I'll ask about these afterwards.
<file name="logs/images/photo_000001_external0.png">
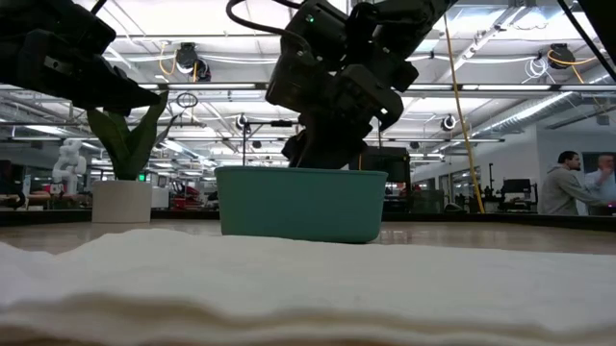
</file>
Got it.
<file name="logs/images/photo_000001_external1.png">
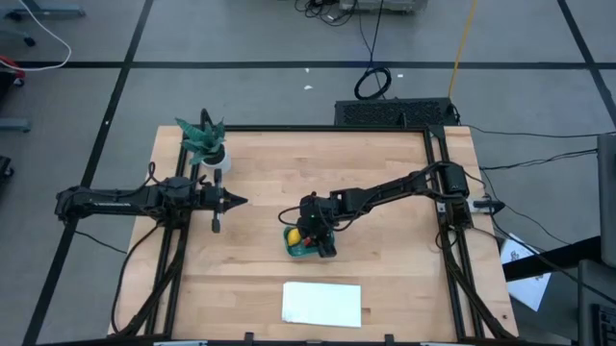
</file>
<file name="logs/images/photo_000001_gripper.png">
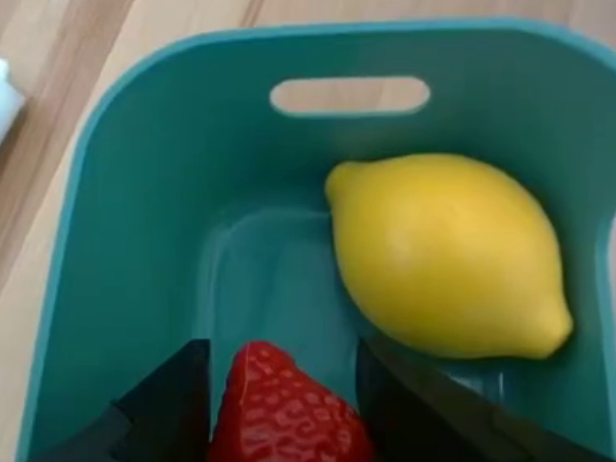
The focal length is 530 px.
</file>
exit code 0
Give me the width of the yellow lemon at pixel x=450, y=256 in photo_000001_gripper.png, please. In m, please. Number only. 0.044
